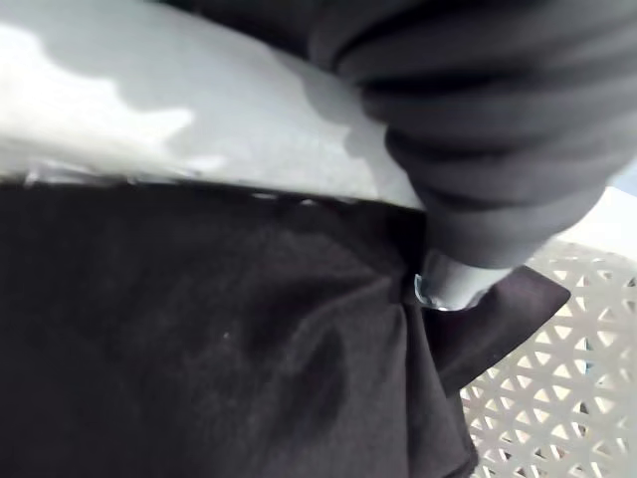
Q: Which is further off, the spot at [203, 262] or the spot at [528, 47]?
A: spot at [203, 262]
Q: If I drew a straight line from the spot at [148, 192] to the spot at [528, 47], how long would it be? (Unit: centimetres) No need to be exact. Just the number.
A: 8
Q: How much distance separates the camera from the spot at [153, 462]? (Unit: centimetres) No need to be exact. Just the number.
A: 7
